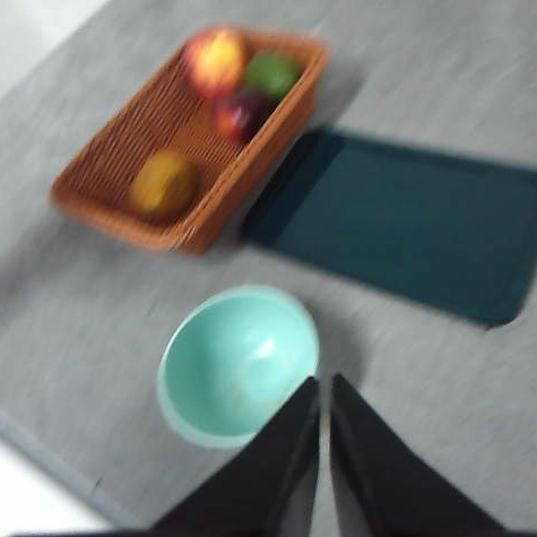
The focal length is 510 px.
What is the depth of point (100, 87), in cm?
70.9
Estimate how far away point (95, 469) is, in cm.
40.9
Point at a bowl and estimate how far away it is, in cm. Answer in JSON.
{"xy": [241, 353], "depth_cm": 42.7}
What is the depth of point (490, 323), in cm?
38.9
